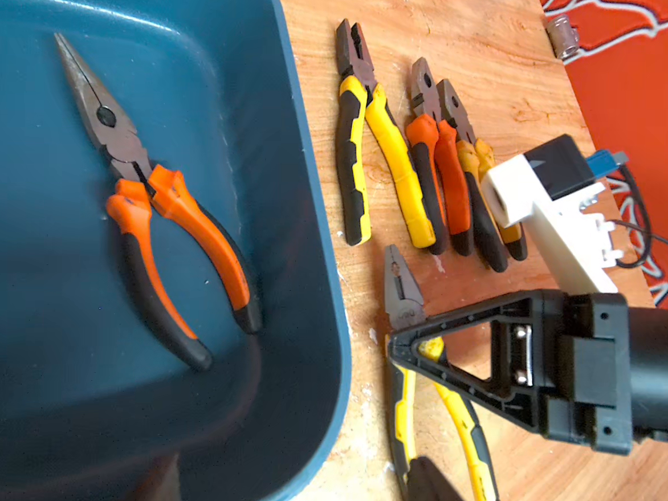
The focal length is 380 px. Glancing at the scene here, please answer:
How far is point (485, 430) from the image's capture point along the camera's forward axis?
0.963 ft

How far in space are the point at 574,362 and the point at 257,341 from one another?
148 mm

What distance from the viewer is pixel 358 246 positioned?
10.58 inches

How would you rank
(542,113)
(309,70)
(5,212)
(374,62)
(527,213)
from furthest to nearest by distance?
(542,113) > (374,62) > (309,70) > (527,213) > (5,212)

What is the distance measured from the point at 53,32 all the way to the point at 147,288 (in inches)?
5.30

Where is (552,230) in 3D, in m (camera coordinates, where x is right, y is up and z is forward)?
(0.118, 0.010, 0.230)

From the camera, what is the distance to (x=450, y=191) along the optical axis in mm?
329

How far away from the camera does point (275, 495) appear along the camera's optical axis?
0.124 m

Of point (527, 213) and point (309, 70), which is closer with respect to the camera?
point (527, 213)

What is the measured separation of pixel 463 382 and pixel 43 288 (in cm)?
21.9

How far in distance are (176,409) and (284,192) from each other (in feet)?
0.362

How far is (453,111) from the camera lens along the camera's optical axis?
358mm

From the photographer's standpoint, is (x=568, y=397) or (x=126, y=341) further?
(x=568, y=397)

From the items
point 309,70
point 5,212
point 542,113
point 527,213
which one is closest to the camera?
point 5,212

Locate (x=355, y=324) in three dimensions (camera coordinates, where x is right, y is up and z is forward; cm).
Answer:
(1.2, -4.5, 24.8)

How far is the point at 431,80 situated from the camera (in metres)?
0.355

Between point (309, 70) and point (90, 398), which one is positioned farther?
point (309, 70)

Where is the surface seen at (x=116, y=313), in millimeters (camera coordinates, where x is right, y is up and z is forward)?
(-101, -27, 165)

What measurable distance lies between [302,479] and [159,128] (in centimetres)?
17.7

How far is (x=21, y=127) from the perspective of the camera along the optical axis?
0.529 ft

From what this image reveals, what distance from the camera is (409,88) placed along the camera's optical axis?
0.358 m

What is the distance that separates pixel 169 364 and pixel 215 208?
0.271 ft

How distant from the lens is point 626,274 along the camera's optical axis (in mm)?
520
